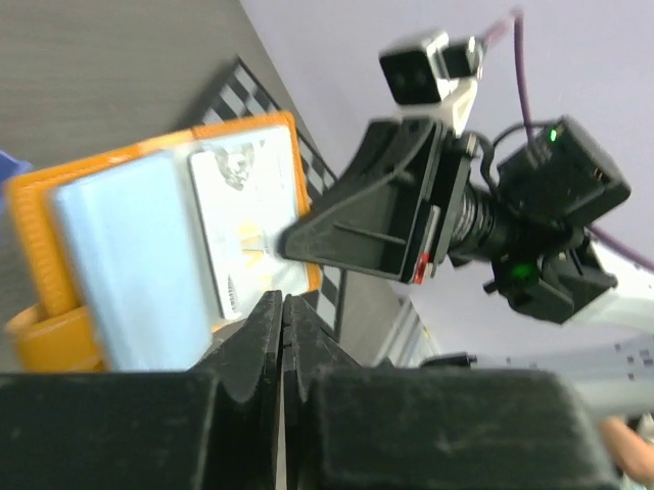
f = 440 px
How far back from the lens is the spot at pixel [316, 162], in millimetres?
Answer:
Approx. 731 millimetres
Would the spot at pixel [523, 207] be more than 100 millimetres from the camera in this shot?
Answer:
Yes
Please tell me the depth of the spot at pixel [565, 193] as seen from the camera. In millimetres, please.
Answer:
Approx. 296 millimetres
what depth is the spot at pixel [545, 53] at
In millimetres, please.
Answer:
Approx. 678 millimetres
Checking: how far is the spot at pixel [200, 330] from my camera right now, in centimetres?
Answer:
Approx. 19.5 centimetres
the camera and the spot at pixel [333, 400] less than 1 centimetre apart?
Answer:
No
